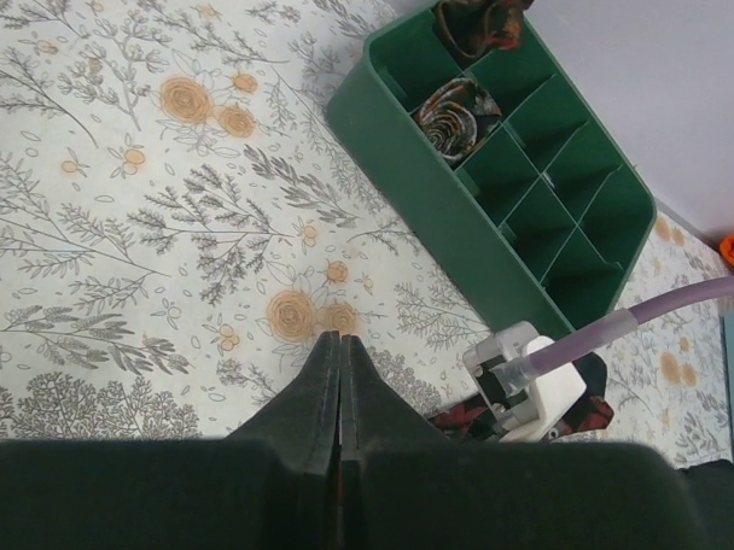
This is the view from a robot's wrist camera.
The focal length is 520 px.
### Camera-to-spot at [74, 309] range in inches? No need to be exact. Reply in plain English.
As far as I can tell, the spot at [74, 309] is 12 in from the camera.

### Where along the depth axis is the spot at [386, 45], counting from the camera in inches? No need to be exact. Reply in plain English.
The picture puts the spot at [386, 45] at a depth of 17 in.

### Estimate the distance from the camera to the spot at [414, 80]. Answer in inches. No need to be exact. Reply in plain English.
Looking through the camera, the spot at [414, 80] is about 20 in away.

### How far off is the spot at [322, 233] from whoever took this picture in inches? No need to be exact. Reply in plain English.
The picture puts the spot at [322, 233] at a depth of 16 in.

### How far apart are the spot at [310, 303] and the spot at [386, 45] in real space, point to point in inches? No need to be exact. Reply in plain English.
The real-world distance between the spot at [310, 303] and the spot at [386, 45] is approximately 9 in.

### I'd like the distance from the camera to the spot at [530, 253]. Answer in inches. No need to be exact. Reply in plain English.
The depth of the spot at [530, 253] is 20 in.

